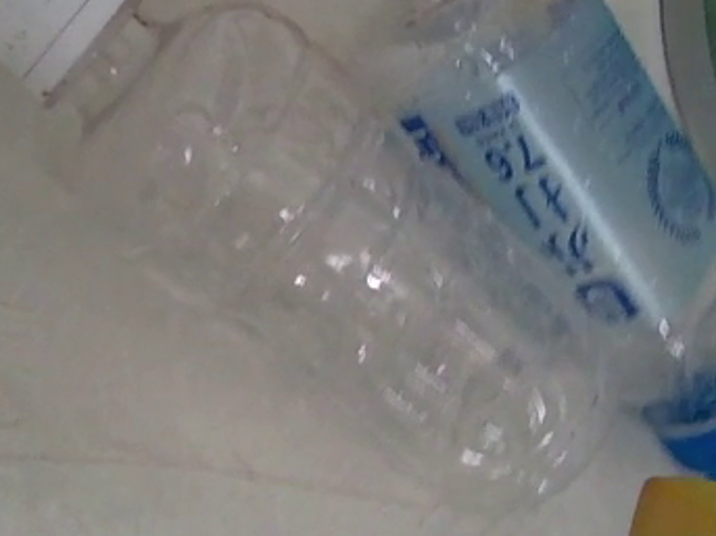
[request] If you rotated the image a full 360 degrees, which side of the bottle at (230, 151) would the white cap at (63, 1) be on, left or right?
[reply] Left.
[request] Starting at the bottle at (230, 151) in the picture, which horizontal direction leads away from the white cap at (63, 1), right or left?
[reply] Right.
